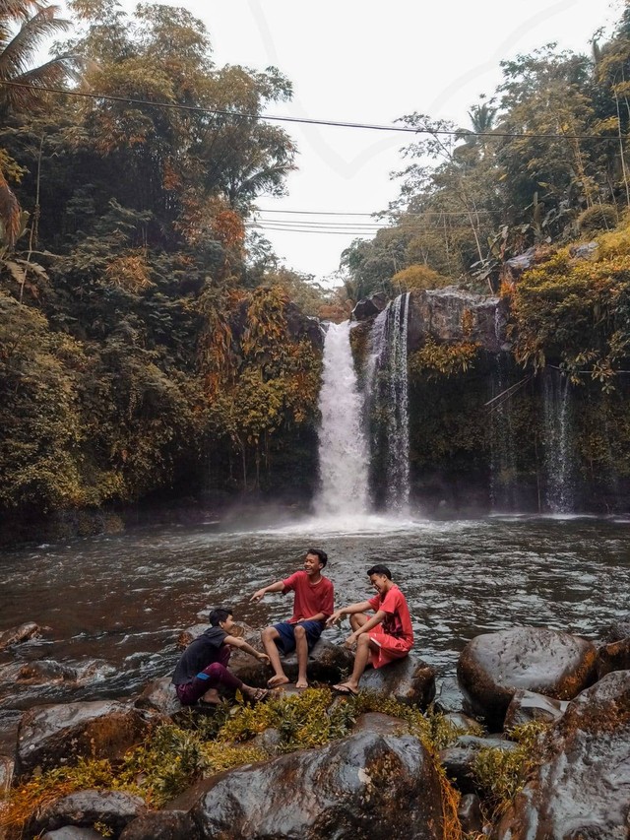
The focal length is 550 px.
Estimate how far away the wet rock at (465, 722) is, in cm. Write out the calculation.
Edges: (443, 714), (482, 733)
Actual size: about 34.8 cm
Size in the image = sqrt((482 - 443)^2 + (733 - 714)^2) = 43 px
Depth = focal length * actual size / size in the image = 550 * 34.8 / 43 = 445.1 cm
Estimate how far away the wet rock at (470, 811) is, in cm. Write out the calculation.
Edges: (465, 794), (473, 833)
Actual size: about 20.7 cm
Size in the image = sqrt((473 - 465)^2 + (833 - 794)^2) = 40 px
Depth = focal length * actual size / size in the image = 550 * 20.7 / 40 = 284.6 cm
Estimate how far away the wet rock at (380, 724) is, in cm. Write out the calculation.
Edges: (353, 726), (408, 727)
Actual size: about 38.9 cm
Size in the image = sqrt((408 - 353)^2 + (727 - 726)^2) = 55 px
Depth = focal length * actual size / size in the image = 550 * 38.9 / 55 = 389.0 cm
